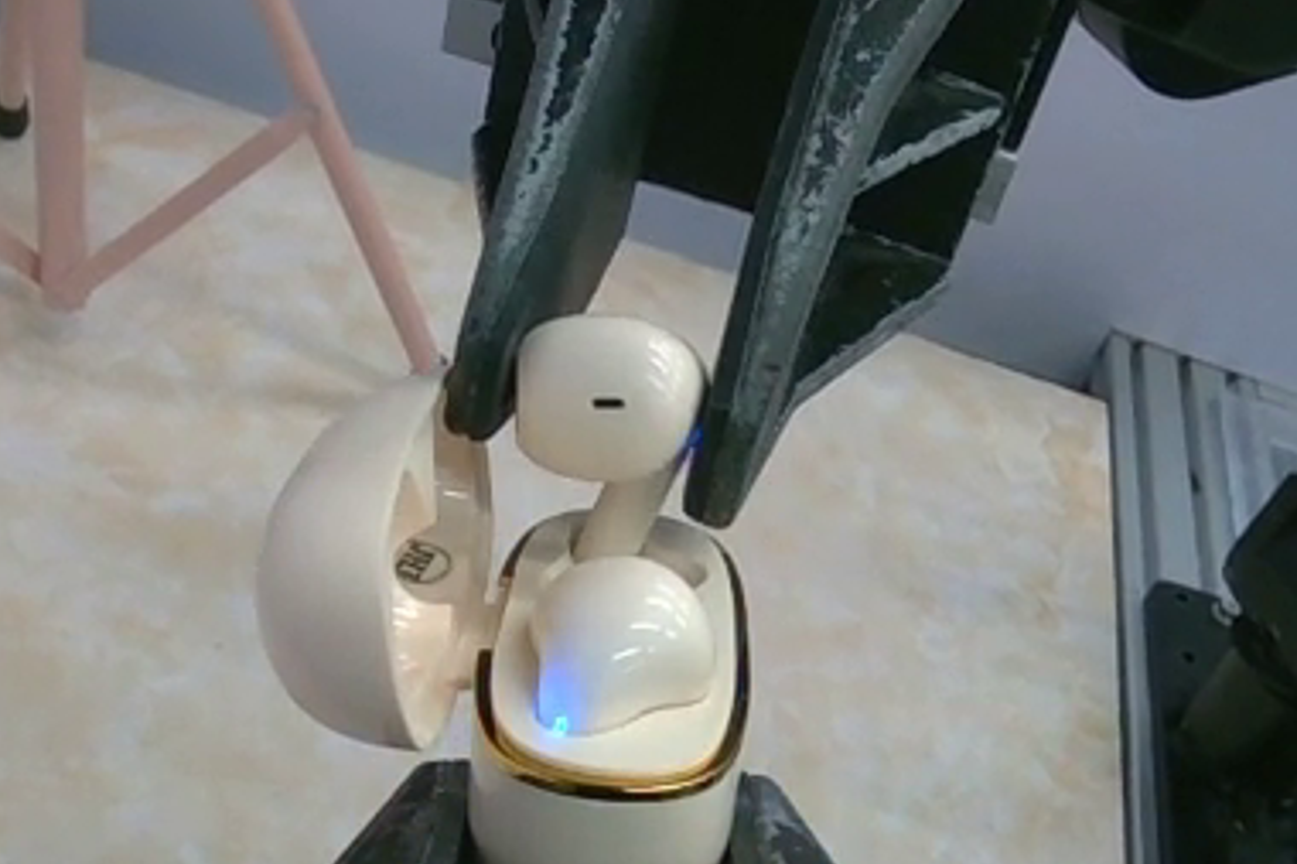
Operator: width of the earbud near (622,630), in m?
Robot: I'd say 0.014 meters.
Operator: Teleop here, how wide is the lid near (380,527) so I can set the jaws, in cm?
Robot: roughly 1.8 centimeters
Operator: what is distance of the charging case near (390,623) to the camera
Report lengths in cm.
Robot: 11.9 centimeters from the camera.
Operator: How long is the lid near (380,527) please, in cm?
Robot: It measures roughly 3.1 centimeters.
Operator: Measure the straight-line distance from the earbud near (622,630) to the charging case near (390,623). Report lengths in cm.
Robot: I get 1.9 centimeters.
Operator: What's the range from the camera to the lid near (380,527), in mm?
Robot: It's about 119 millimeters away.
